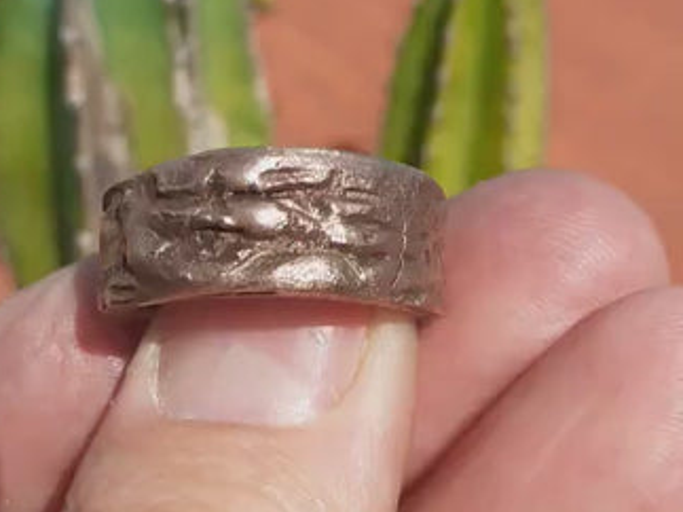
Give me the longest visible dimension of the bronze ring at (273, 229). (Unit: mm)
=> Approximately 22 millimeters.
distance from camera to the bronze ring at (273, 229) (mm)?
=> 134 millimeters from the camera.
